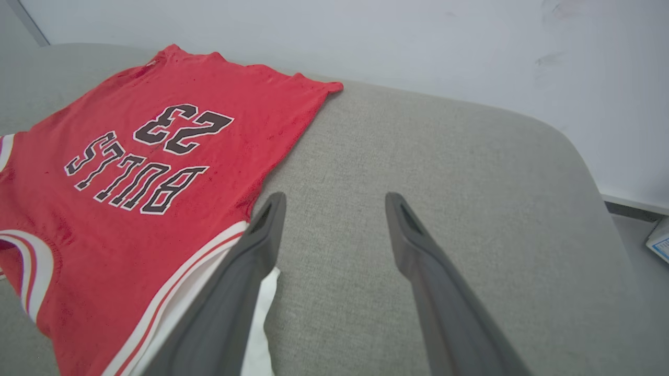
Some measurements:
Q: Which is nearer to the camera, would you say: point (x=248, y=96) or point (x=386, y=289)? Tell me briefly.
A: Checking point (x=248, y=96) against point (x=386, y=289), the one with less depth is point (x=386, y=289).
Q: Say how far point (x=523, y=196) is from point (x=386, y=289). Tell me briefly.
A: The distance from point (x=523, y=196) to point (x=386, y=289) is 198 millimetres.
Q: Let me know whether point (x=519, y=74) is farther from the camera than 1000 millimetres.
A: No
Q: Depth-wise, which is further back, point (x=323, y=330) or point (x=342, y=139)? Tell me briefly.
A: Comparing point (x=342, y=139) and point (x=323, y=330), the more distant object is point (x=342, y=139).
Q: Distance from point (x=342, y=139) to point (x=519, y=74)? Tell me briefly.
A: The actual distance between point (x=519, y=74) and point (x=342, y=139) is close to 457 millimetres.
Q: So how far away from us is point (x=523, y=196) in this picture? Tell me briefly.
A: Point (x=523, y=196) has a depth from the camera of 281 millimetres.
